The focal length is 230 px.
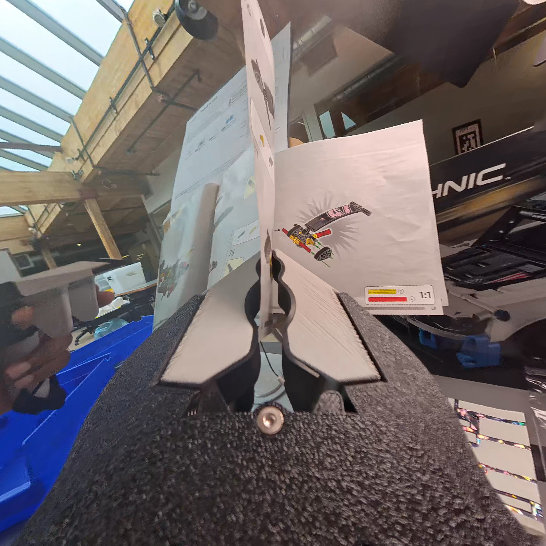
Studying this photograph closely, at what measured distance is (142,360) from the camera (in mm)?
69

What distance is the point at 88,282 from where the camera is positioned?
244mm

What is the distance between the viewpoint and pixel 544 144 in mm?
182

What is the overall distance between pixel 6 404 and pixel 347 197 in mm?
380

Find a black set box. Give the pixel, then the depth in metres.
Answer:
(478, 180), 0.212 metres

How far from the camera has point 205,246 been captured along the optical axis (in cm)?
33.8

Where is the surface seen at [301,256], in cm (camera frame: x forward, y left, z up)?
(24.2, -3.0, 1.8)

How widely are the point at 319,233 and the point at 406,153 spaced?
11.1 centimetres

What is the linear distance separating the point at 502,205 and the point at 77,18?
5189 mm

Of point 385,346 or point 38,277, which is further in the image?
point 38,277

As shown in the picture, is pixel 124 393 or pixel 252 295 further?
pixel 252 295

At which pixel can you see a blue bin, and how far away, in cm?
(74,413), 39.1 cm

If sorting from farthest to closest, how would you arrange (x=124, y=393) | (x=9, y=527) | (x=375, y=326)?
1. (x=9, y=527)
2. (x=375, y=326)
3. (x=124, y=393)

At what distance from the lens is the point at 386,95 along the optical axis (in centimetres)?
309.6

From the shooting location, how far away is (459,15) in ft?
0.76

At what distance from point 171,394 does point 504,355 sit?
1.114 feet

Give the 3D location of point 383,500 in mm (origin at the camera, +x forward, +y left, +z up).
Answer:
(41, -20, -41)

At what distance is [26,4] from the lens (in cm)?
278.0

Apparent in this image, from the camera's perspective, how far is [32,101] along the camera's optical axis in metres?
4.04
